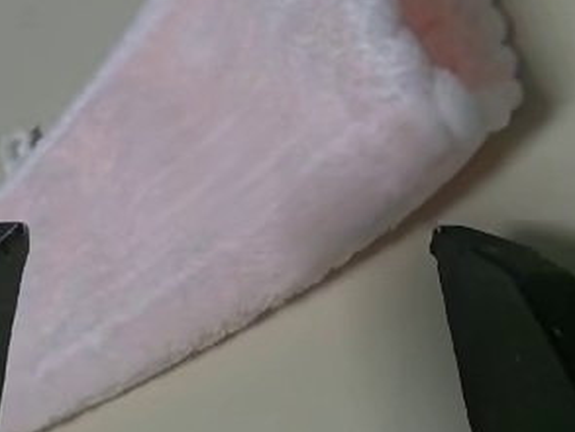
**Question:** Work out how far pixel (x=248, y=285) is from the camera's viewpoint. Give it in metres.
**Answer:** Seen from the camera, pixel (x=248, y=285) lies at a depth of 0.177 metres.

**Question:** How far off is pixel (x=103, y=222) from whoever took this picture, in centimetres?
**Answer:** From the lens, pixel (x=103, y=222) is about 24.2 centimetres away.

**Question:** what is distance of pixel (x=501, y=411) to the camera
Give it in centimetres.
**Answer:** From the viewpoint of this photo, pixel (x=501, y=411) is 10.6 centimetres away.

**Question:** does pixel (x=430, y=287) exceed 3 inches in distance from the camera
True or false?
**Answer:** True

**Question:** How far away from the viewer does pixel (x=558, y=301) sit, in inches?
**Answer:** The camera is separated from pixel (x=558, y=301) by 4.0 inches.

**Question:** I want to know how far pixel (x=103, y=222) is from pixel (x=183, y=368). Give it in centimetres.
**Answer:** The real-world distance between pixel (x=103, y=222) and pixel (x=183, y=368) is approximately 6.5 centimetres.

